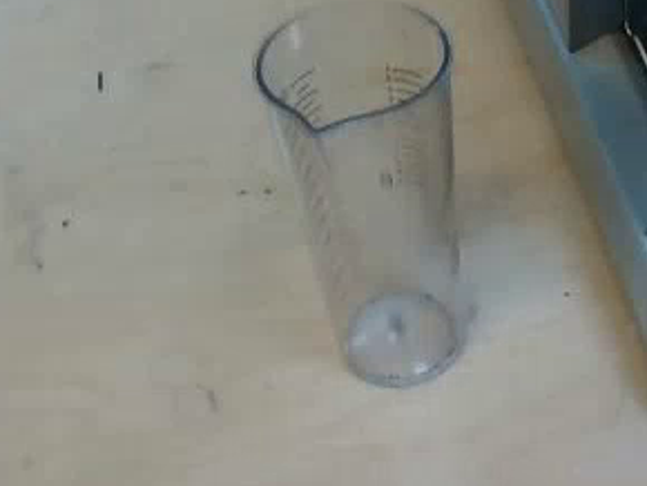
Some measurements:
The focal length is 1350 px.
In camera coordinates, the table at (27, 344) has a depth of 18 inches.
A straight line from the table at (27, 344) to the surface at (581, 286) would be 7 inches long.
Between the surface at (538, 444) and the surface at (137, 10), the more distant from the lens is the surface at (137, 10).
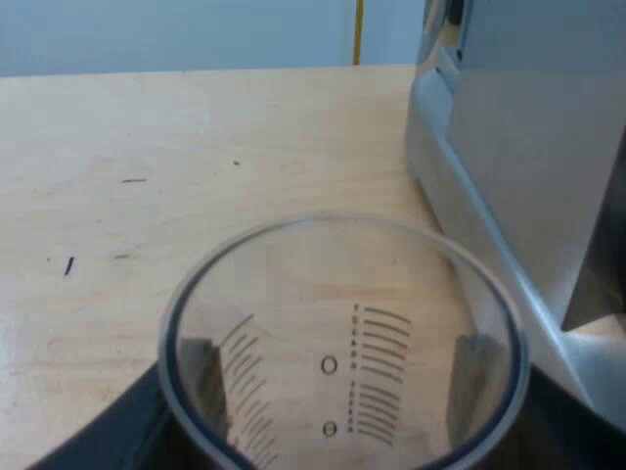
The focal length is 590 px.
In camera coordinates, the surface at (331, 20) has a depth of 34 inches.
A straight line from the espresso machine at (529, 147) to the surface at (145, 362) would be 6 inches long.
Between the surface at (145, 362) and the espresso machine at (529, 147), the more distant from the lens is the surface at (145, 362).
